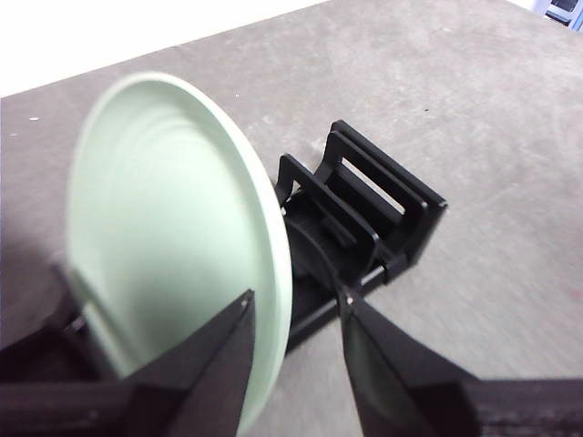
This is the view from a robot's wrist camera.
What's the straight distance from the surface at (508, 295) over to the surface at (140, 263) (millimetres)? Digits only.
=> 284
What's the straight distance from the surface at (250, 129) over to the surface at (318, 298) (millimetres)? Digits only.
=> 222
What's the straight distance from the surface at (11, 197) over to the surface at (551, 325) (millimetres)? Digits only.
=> 469
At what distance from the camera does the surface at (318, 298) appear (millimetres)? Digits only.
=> 312
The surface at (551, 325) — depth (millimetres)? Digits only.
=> 325
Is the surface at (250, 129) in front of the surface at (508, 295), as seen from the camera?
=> No.
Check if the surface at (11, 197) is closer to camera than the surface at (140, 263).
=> No.
